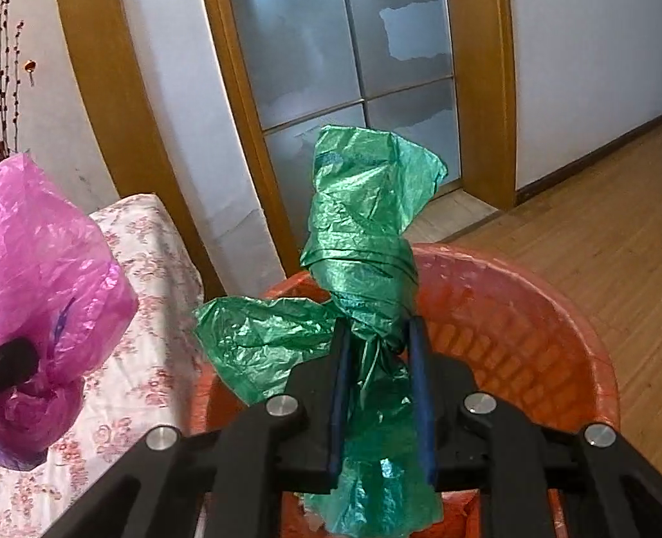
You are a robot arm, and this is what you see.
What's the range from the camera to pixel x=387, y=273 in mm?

119 mm

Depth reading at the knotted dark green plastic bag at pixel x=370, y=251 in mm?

123 mm

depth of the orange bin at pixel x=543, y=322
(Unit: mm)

267 mm

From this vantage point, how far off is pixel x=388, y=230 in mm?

125 mm

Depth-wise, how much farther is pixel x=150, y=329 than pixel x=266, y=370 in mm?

194 mm

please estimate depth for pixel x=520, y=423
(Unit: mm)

68 mm

